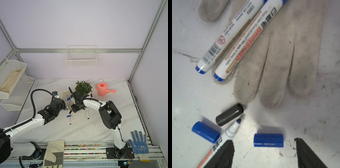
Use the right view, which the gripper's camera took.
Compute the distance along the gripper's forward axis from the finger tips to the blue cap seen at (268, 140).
14 millimetres

